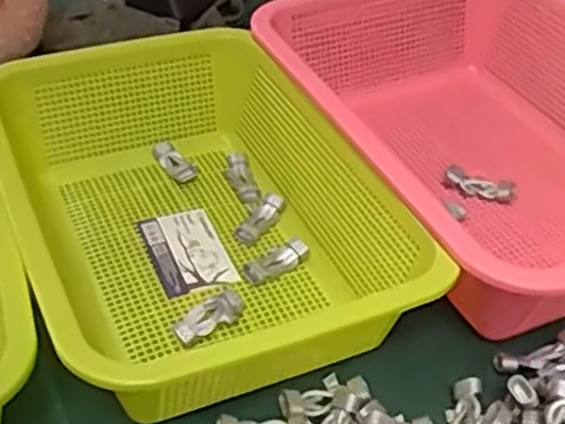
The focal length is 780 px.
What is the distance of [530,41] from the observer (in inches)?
23.31

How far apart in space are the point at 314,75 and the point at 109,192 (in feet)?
0.578

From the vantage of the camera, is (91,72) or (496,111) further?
(496,111)

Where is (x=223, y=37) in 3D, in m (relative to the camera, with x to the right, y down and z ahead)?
(-0.039, -0.115, 0.521)

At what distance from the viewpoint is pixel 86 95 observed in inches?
19.68

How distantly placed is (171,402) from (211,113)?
23.5cm

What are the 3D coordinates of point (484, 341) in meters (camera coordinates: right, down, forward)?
(0.109, 0.070, 0.422)

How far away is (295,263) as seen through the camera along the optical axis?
1.506ft

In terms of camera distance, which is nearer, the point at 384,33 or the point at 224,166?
the point at 224,166

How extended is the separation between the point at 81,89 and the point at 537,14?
0.335 metres

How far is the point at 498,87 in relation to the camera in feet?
1.976

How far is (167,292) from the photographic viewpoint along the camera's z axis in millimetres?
437

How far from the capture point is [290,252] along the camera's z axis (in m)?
0.460

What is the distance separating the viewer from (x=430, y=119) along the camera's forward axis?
1.963 ft

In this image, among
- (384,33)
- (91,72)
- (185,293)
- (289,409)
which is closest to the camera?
(289,409)

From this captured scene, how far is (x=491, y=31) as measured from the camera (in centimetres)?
59.7

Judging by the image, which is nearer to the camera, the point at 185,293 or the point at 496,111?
the point at 185,293

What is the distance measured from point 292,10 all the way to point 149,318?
0.810 feet

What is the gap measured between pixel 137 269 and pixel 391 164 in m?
0.233

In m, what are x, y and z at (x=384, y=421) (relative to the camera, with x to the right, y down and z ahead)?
(0.047, 0.097, 0.360)

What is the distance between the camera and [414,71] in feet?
1.966

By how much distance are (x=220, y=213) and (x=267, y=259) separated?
50 mm

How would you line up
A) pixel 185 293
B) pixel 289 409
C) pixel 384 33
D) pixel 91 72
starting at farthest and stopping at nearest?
pixel 384 33 → pixel 91 72 → pixel 185 293 → pixel 289 409
